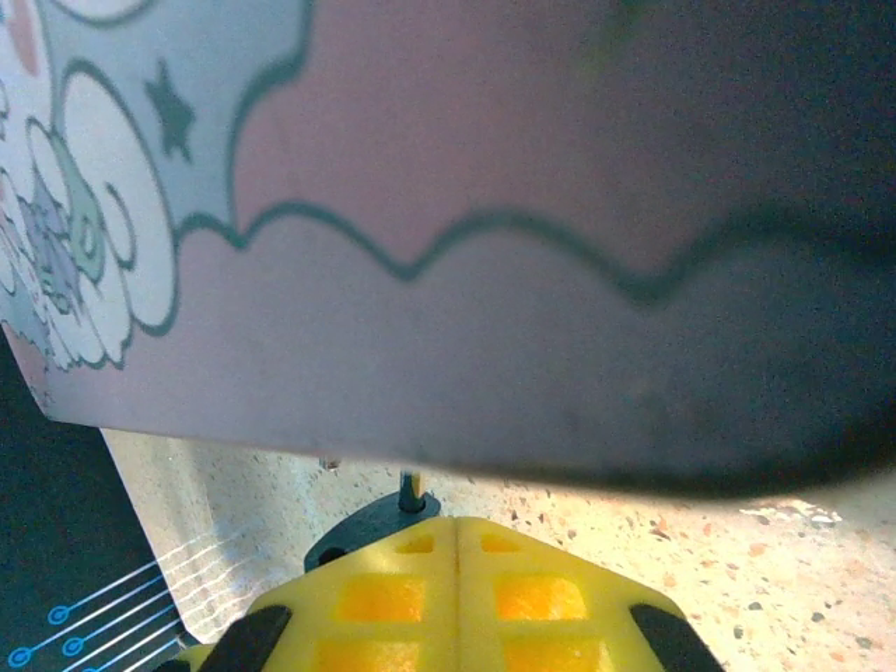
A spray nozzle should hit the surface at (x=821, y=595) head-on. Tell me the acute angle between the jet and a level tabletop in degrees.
About 90 degrees.
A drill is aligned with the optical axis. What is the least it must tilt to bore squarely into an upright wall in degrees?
About 41 degrees.
